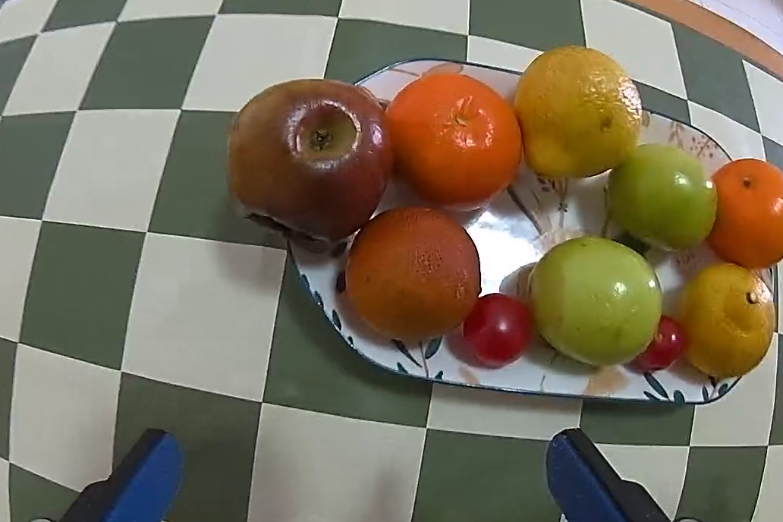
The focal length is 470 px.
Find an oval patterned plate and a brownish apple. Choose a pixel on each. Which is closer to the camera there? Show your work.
Oval patterned plate: pixel (537, 212), depth ≈ 22.4 cm
Brownish apple: pixel (309, 147), depth ≈ 15.2 cm
Comparison: 15.2 < 22.4
Closer: brownish apple
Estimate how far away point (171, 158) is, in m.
0.239
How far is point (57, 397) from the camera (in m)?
0.221
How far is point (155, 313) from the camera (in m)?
0.227
